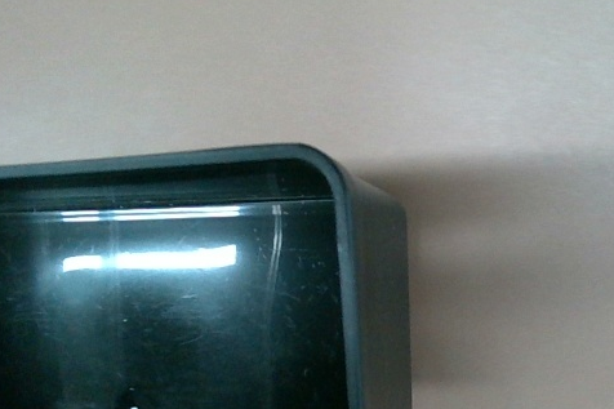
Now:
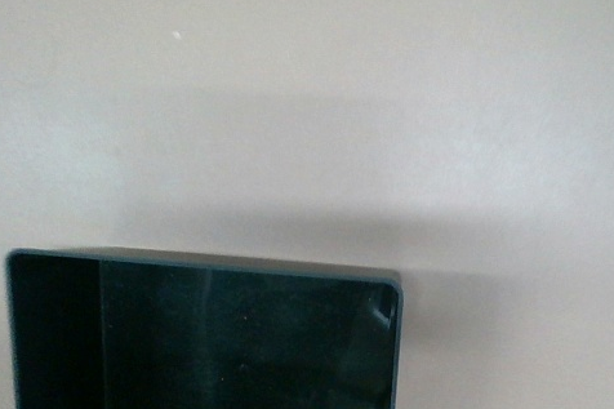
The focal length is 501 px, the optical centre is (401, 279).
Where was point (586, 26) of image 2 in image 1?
out of view
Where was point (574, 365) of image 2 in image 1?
out of view
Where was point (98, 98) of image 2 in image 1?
out of view
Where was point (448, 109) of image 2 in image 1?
out of view
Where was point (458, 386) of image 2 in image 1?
[524, 384]
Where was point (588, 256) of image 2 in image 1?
out of view
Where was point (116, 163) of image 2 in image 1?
out of view
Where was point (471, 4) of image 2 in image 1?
out of view
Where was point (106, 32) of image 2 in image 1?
out of view
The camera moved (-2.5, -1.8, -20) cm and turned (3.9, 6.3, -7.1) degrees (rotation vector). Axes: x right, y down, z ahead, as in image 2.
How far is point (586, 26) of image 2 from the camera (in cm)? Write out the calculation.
In image 1: out of view, so can't triangulate
Depth ≈ 42.3 cm
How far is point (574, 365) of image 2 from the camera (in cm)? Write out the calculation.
In image 1: out of view, so can't triangulate
Depth ≈ 47.2 cm
